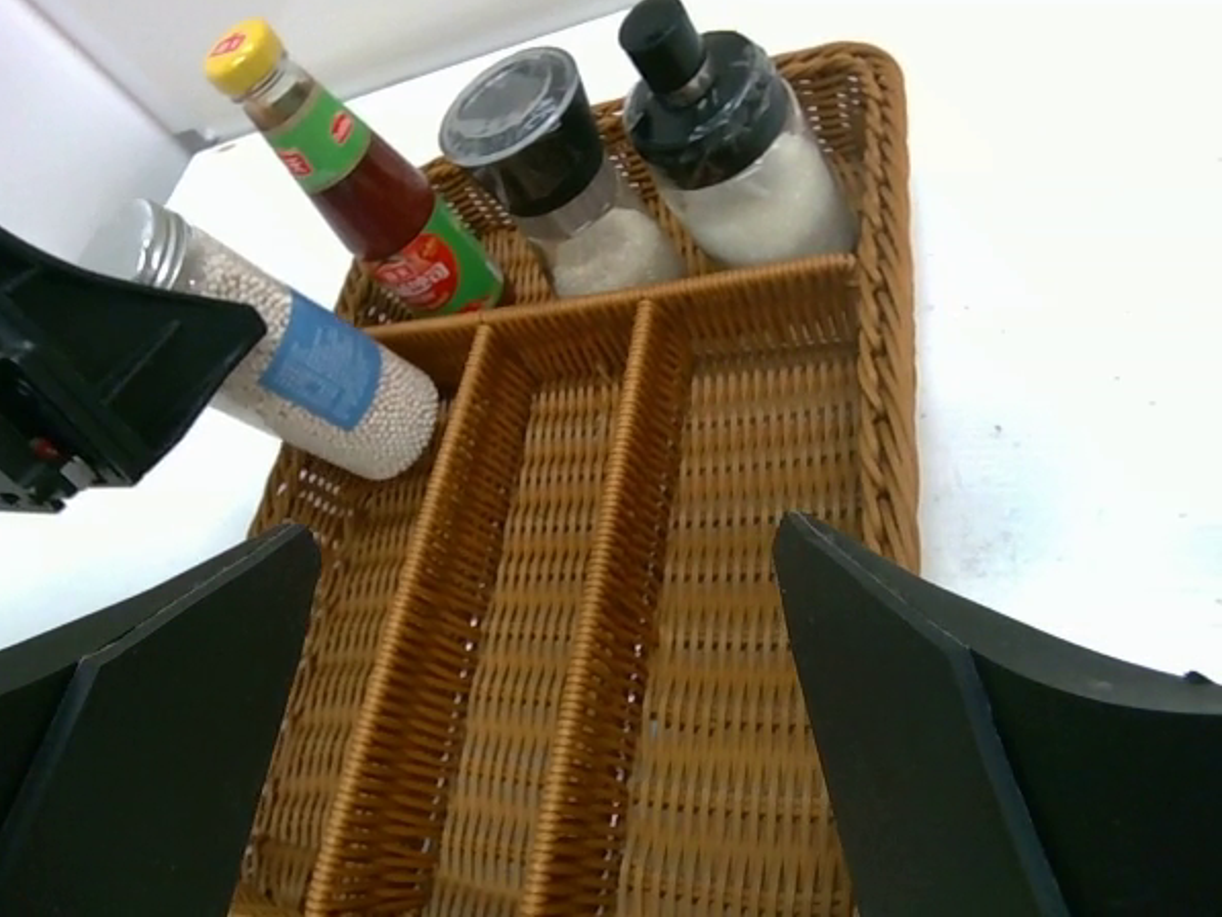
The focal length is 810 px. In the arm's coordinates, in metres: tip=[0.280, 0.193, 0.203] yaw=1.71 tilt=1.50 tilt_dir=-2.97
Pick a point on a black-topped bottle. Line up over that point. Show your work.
Black-topped bottle: at (719, 127)
Going straight down, the gripper lands at: (798, 750)
Error right in the picture ≈ 0.036 m, ignoring height (the point only appears left of the landing spot because of the viewpoint)
Error up in the picture ≈ 0.181 m
Picture right, in the arm's axes = (cos(yaw), sin(yaw)) = (cos(1.71), sin(1.71)) = (-0.139, 0.990)
Picture up, in the arm's axes = (-sin(yaw), cos(yaw)) = (-0.990, -0.139)
Move = error right · picture right + error up · picture up = 0.036 · (-0.139, 0.990) + 0.181 · (-0.990, -0.139) = (-0.184, 0.010) m
Goal = tip + move = (0.280, 0.193) + (-0.184, 0.010) = (0.096, 0.203) m
Length of the move = √((-0.184)² + 0.010²) = 0.184 m
Lined up already (within 0.02 m)? 0.184 ≥ 0.02, so no
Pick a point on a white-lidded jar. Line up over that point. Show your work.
White-lidded jar: at (318, 383)
Going straight down, the gripper lands at: (798, 750)
Error right in the picture ≈ -0.144 m
Error up in the picture ≈ 0.139 m
Picture right, in the arm's axes = (cos(yaw), sin(yaw)) = (cos(1.71), sin(1.71)) = (-0.139, 0.990)
Picture up, in the arm's axes = (-sin(yaw), cos(yaw)) = (-0.990, -0.139)
Move = error right · picture right + error up · picture up = -0.144 · (-0.139, 0.990) + 0.139 · (-0.990, -0.139) = (-0.118, -0.162) m
Goal = tip + move = (0.280, 0.193) + (-0.118, -0.162) = (0.162, 0.031) m
Length of the move = √((-0.118)² + (-0.162)²) = 0.200 m
Lined up already (within 0.02 m)? 0.200 ≥ 0.02, so no
